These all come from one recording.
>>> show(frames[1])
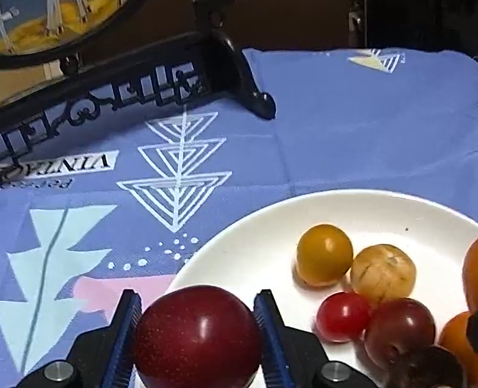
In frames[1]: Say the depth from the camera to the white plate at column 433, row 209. The white plate at column 433, row 209 sits about 0.242 metres away.
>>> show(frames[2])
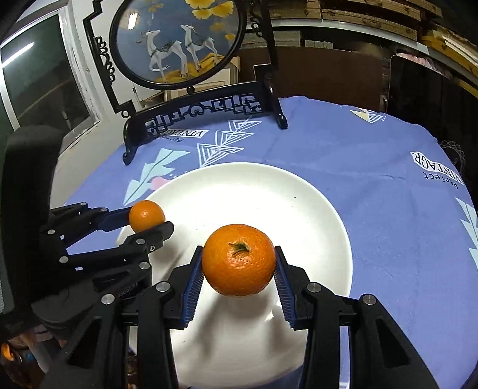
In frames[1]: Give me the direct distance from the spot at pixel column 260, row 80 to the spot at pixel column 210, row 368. Estimated: 0.452 metres.
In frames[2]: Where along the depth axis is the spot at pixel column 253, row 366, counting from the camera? Maybe 0.107 metres.
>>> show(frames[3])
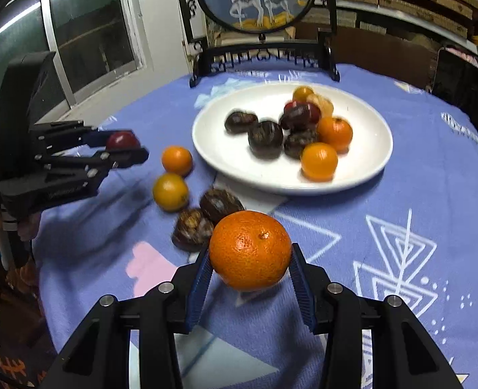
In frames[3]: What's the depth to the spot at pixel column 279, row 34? About 0.975 metres from the camera.
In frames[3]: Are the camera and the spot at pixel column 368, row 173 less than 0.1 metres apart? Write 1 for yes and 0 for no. 0
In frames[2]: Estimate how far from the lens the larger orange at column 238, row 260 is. Close to 0.090 metres.
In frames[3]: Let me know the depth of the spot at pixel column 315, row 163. About 0.180 metres.
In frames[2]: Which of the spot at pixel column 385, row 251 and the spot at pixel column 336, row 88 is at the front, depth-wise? That would be the spot at pixel column 385, row 251.
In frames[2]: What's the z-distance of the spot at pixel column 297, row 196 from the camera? 0.218 metres.
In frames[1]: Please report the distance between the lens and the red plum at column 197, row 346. 0.088 metres, roughly.
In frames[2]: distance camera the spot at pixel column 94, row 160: Maybe 1.020 metres.
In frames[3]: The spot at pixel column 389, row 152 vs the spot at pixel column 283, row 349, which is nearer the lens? That's the spot at pixel column 283, row 349.
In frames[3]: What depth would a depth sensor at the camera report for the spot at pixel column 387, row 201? About 0.172 metres.
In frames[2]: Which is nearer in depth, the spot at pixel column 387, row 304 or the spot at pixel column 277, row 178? I'd say the spot at pixel column 387, row 304.
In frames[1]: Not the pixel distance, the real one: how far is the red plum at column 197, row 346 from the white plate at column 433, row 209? roughly 0.217 metres
